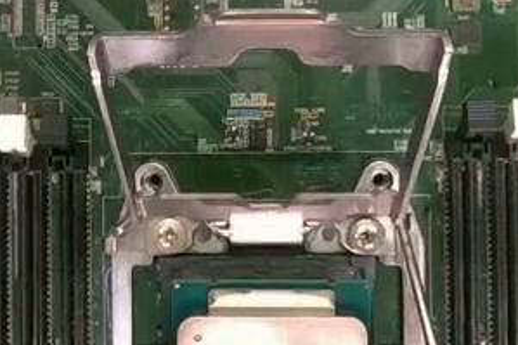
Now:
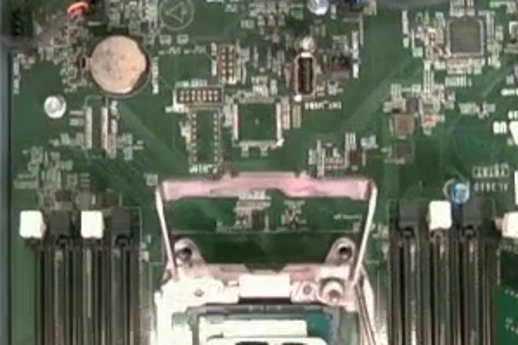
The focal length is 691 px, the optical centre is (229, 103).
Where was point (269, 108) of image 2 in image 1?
out of view
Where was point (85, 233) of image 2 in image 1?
[3, 145]
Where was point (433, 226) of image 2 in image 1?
[517, 135]
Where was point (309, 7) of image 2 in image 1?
out of view
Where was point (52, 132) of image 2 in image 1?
out of view
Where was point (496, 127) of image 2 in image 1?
out of view
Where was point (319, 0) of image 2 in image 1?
out of view
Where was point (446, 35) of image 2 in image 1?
out of view
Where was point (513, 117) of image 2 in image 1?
out of view
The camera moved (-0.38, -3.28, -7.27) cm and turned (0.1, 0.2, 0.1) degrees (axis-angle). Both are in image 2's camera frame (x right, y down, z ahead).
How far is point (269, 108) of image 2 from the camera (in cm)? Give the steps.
Same point in image 1: out of view, so can't triangulate
Estimated depth ≈ 24.3 cm
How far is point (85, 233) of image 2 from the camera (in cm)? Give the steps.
Same point in image 1: (3, 145)
Lens distortion: small
With the camera's turn undone = (3, 145) rotated by (-0.1, -0.2, -0.1) degrees = (0, 147)
Disparity in y = 147 - 233 = -86 px
Pixels from centre = 147 - 103 = 44 px
Depth = (focal length * move down - pixels from centre * move ahead) / disparity = (691 * (-3.28) - 44 * (-7.27)) / (-86) = (-2266.48 - (-319.88)) / (-86) = -1946.6 / (-86) = 22.6 cm
